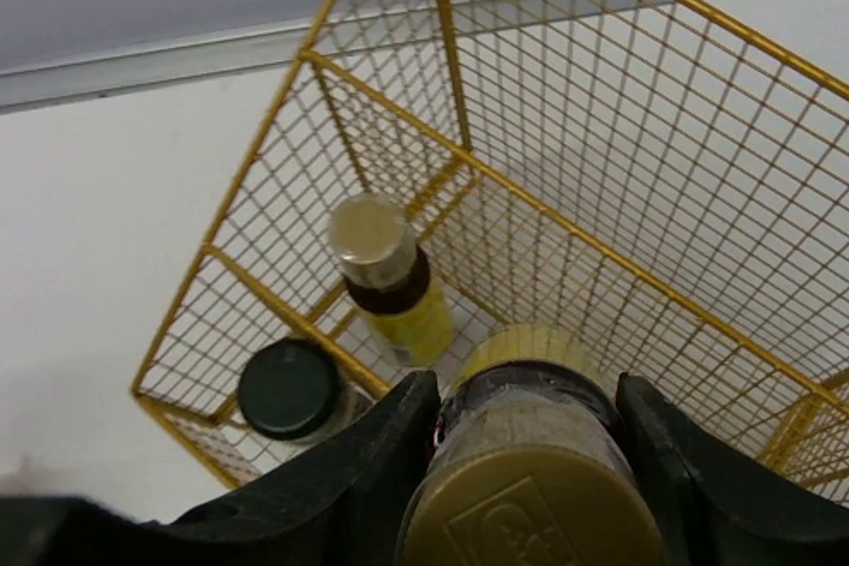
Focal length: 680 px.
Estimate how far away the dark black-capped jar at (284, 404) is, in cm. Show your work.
Actual span ≈ 4.0 cm
Edge pixels: (255, 432), (333, 360)
Span in pixels = √((333 − 255)² + (432 − 360)²) = 106 px
Distance = focal length × actual span / span in pixels = 680 × 4.0 / 106 = 25.7 cm
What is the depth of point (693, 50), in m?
0.493
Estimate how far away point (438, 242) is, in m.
0.439
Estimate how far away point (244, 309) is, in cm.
43.1
